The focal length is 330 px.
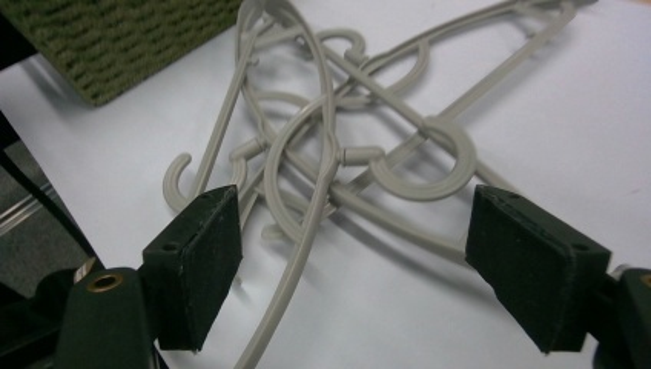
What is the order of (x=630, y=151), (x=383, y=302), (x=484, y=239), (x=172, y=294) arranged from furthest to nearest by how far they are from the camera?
(x=630, y=151) → (x=383, y=302) → (x=484, y=239) → (x=172, y=294)

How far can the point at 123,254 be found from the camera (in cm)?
24.1

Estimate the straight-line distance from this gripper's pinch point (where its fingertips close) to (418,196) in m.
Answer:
0.096

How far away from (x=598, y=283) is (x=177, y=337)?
0.087 m

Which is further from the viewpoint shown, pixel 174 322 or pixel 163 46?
pixel 163 46

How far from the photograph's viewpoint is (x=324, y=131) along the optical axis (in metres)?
0.256

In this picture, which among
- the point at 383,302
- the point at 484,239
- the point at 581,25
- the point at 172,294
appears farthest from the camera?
the point at 581,25

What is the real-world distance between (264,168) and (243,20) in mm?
220

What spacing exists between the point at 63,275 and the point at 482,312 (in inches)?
14.68

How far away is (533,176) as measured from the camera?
231 mm

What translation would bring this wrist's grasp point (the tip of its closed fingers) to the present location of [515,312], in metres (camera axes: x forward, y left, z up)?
(-0.032, -0.038, -0.025)

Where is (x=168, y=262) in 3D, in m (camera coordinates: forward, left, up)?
(0.066, 0.031, -0.015)

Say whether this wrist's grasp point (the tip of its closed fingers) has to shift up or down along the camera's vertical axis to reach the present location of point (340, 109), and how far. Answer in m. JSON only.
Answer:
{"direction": "up", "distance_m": 0.072}

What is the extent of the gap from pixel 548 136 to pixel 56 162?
1.385ft

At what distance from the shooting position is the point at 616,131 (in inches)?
9.55

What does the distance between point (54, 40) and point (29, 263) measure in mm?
1146

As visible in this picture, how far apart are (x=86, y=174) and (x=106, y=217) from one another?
0.060 m

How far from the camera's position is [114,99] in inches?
13.77

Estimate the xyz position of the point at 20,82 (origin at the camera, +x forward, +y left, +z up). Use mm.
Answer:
(394, 361, 121)

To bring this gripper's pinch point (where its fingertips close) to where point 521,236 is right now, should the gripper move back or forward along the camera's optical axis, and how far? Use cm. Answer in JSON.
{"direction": "back", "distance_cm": 3.5}

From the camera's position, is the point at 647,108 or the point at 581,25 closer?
the point at 647,108

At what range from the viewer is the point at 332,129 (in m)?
0.255

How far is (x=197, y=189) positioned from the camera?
0.256 m

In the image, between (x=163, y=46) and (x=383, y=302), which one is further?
(x=163, y=46)

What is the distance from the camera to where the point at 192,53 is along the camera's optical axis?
1.240 ft

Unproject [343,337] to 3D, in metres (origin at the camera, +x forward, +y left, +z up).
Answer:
(0.190, -0.010, -0.088)

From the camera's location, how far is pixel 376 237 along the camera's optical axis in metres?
0.222
